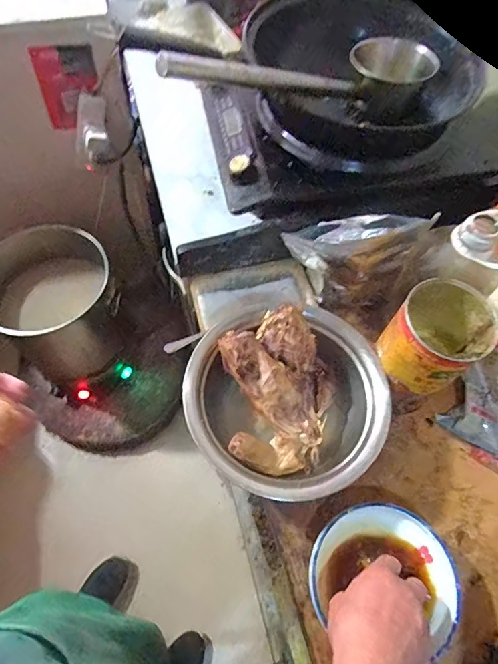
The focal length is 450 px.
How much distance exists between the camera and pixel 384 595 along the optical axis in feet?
1.396

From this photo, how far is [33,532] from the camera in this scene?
4.345 ft

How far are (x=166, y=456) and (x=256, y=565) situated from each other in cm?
42.1

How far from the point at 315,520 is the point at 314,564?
7.1 cm

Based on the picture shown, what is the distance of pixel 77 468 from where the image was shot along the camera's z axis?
1377mm

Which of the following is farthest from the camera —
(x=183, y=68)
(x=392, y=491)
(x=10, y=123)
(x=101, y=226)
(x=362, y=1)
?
(x=101, y=226)

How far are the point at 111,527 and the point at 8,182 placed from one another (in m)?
1.032

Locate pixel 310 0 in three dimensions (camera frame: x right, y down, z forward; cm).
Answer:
(8.9, -48.0, 64.8)

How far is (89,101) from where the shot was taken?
0.982 meters

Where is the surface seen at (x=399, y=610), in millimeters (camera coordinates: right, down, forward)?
(141, 261, 420)

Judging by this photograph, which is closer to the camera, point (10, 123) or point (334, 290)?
point (334, 290)

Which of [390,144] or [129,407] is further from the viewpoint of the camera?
[129,407]

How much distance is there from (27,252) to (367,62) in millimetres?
935

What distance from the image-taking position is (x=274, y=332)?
1.834 ft

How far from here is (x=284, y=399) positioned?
1.787ft

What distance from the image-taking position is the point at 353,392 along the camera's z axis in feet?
1.997

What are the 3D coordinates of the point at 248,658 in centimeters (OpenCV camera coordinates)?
(-0.1, 85.7, 117.6)

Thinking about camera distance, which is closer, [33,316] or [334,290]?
[334,290]

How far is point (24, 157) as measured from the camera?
1101 millimetres

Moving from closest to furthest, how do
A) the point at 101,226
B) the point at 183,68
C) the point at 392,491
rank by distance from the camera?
the point at 183,68, the point at 392,491, the point at 101,226

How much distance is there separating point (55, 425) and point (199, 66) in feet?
3.878

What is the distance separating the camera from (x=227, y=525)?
4.537 feet

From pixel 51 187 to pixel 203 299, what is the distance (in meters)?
0.761
